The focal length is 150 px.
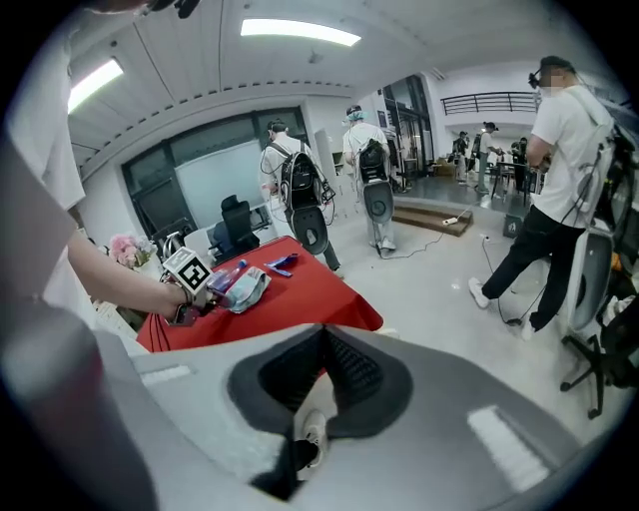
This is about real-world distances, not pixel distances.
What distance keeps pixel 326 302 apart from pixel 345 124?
123.98 inches

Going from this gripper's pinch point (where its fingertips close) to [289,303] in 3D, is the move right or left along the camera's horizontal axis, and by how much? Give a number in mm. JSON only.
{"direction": "left", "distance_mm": 80}

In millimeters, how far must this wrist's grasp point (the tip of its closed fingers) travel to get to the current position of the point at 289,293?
315

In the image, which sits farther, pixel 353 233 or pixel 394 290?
pixel 353 233

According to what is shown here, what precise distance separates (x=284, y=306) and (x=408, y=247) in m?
1.888

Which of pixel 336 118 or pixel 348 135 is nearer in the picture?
pixel 348 135

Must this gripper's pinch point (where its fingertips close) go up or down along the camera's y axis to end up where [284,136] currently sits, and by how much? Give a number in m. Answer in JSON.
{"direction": "up", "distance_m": 1.094}

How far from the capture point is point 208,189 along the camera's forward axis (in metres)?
2.193

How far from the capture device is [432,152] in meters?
4.858

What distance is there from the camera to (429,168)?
4.827 m

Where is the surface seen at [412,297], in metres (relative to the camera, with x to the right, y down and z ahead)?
(0.767, 0.392, 1.168)

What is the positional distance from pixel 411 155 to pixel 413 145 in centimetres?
42.1

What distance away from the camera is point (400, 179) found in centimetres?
343.7

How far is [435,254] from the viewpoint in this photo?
155.2cm

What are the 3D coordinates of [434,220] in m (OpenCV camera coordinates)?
(1.750, -0.509, 2.052)

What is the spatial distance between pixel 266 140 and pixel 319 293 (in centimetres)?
320.0

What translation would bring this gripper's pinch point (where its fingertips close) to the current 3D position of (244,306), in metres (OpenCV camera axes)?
(-0.210, 0.097, 0.269)

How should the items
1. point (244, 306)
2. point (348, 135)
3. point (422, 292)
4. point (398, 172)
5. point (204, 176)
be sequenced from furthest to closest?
1. point (398, 172)
2. point (204, 176)
3. point (348, 135)
4. point (422, 292)
5. point (244, 306)

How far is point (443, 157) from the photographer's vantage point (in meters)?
4.688

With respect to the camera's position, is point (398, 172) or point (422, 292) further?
point (398, 172)

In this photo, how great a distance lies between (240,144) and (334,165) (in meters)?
1.789

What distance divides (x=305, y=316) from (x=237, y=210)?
200.6 centimetres

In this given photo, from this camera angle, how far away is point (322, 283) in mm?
409

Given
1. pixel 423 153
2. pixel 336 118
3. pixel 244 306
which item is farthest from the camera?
pixel 423 153

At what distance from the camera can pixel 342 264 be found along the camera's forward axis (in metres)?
1.838

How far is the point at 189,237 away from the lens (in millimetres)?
1962

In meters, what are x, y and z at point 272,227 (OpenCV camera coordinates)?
(-0.944, -0.466, 2.689)
